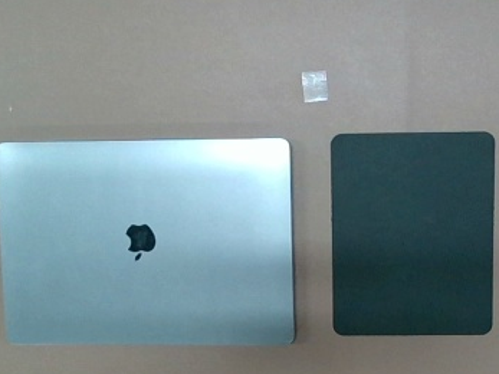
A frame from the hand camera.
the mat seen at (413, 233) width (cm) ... 16.3
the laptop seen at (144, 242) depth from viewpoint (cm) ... 56.7
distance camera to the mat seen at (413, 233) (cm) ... 56.6
